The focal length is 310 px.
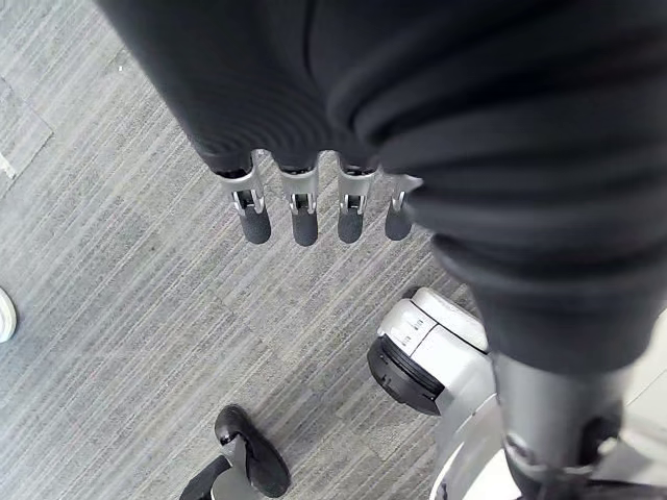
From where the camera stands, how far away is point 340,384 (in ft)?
1.76

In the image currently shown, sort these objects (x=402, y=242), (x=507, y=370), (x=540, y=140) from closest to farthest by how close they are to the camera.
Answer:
(x=540, y=140) < (x=507, y=370) < (x=402, y=242)

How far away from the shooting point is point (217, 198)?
1.775 feet

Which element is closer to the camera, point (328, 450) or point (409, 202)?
point (409, 202)

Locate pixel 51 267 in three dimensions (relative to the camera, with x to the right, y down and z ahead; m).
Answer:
(-0.539, 0.014, 0.583)

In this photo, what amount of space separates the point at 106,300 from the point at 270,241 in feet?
1.06

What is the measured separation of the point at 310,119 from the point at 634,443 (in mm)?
147

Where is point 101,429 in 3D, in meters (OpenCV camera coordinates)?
(-0.456, 0.321, 0.595)

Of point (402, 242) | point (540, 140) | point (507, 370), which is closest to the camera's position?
point (540, 140)

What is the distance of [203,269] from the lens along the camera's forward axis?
547mm

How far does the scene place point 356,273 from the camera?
525mm

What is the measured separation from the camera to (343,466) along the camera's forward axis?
21.48 inches

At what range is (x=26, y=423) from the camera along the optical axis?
2.016ft

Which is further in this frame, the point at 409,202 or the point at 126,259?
the point at 126,259

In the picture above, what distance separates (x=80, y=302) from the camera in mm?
580

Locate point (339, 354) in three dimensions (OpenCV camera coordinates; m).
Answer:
(-0.007, 0.160, 0.533)

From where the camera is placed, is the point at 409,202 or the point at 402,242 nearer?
the point at 409,202

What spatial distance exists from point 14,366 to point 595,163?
909mm

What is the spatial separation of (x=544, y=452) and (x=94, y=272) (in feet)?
2.30

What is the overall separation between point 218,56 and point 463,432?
0.23m

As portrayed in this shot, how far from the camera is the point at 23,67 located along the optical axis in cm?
56.9

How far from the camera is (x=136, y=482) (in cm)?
59.6

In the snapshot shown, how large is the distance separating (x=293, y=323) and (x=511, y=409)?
0.47 meters
